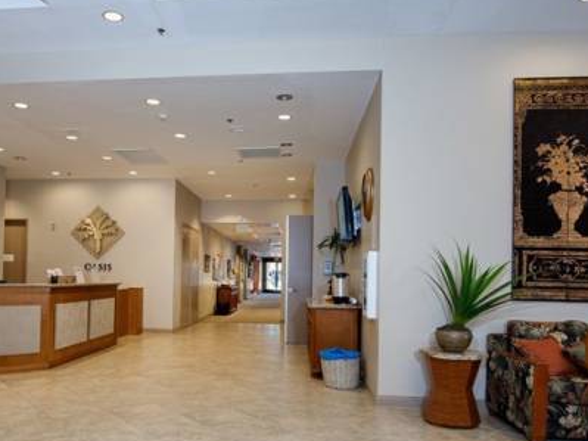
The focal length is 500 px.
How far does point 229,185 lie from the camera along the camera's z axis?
10.7 metres

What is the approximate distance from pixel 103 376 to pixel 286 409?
2.24 meters

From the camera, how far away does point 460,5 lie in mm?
4636

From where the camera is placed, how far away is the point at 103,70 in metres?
4.99

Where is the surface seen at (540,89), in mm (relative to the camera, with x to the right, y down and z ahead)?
(2072, -1123, 5170)

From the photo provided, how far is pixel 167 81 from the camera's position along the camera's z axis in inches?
201

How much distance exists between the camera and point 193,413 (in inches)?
160

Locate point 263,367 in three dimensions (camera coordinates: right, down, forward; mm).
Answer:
(-426, 1890, 6378)

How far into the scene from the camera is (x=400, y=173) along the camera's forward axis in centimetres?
500

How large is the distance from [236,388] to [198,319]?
741 cm

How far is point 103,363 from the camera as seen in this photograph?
6.07 m

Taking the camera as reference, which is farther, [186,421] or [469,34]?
[469,34]

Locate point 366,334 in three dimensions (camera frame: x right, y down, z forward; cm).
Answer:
(72, 123, 562)

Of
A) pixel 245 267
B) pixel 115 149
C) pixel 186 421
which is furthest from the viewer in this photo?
pixel 245 267

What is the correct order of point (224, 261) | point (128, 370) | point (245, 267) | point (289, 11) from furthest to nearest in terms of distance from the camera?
point (245, 267) > point (224, 261) > point (128, 370) > point (289, 11)

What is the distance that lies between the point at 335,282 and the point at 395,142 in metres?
2.20

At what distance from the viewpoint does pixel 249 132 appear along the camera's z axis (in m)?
6.91

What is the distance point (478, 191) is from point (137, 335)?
654cm

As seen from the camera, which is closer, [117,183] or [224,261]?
[117,183]

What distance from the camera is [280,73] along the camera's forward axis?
506 centimetres

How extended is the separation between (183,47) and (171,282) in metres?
5.58

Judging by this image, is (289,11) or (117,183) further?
(117,183)

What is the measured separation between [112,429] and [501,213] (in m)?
3.83
